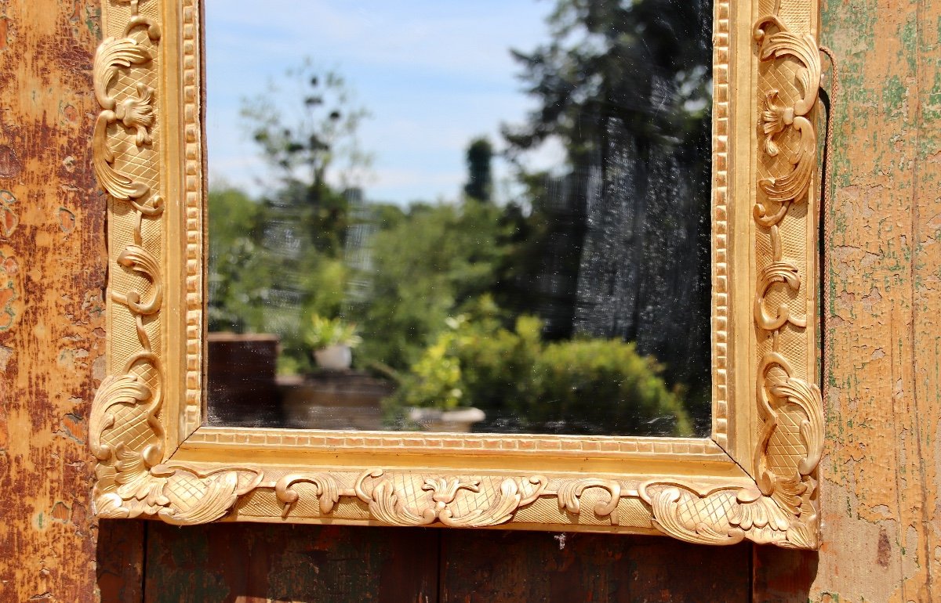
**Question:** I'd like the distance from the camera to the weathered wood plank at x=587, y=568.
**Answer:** 0.605 meters

